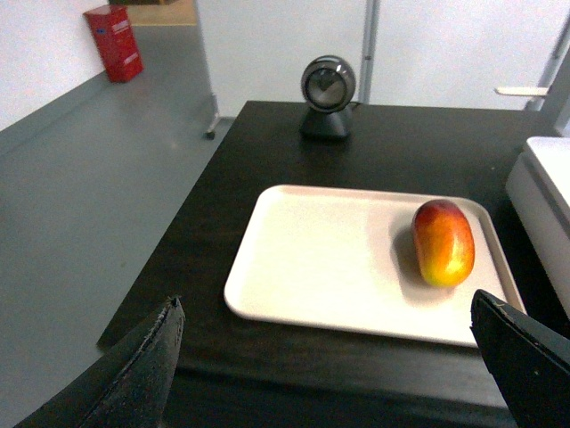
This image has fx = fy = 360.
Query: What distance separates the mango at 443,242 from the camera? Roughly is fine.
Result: approximately 36cm
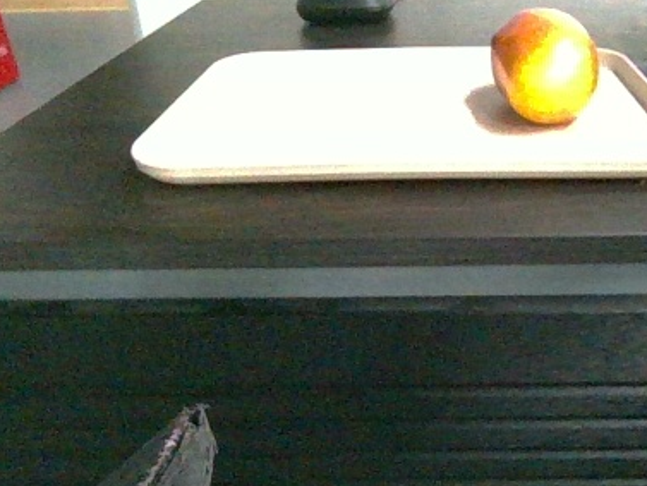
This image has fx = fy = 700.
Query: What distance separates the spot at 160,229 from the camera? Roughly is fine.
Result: approximately 34cm
